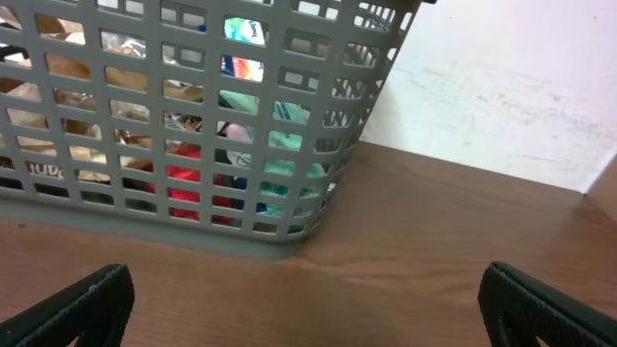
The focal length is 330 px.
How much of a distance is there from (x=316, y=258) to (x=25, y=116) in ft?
0.894

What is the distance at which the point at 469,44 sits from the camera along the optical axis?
533 millimetres

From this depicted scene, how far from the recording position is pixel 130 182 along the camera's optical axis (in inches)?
10.76

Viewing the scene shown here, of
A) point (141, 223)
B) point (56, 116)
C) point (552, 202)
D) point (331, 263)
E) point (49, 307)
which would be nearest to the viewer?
point (49, 307)

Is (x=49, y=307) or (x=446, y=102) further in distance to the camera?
(x=446, y=102)

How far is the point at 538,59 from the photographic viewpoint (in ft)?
1.758

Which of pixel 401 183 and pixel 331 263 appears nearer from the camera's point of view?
pixel 331 263

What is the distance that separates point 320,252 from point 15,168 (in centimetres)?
27.8

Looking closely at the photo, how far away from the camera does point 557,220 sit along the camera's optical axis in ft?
1.749

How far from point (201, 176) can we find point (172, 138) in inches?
1.44

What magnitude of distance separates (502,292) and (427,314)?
26.1 centimetres

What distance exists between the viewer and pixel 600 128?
587 mm

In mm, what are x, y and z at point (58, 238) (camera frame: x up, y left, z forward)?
(-59, 226, 293)

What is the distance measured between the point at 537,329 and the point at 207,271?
27.5 cm

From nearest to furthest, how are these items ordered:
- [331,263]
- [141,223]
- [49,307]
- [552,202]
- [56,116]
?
[49,307], [56,116], [141,223], [331,263], [552,202]

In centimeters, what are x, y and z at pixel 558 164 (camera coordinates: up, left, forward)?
(1.7, -48.5, 63.0)

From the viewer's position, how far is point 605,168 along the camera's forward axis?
0.622 m

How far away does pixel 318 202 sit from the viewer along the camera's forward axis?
28.5cm

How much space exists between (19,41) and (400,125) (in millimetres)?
545

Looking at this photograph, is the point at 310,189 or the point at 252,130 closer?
the point at 252,130

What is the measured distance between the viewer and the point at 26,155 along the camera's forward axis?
0.811 feet

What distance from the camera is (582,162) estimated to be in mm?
624

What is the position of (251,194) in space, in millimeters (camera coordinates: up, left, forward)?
(-17, 46, 265)
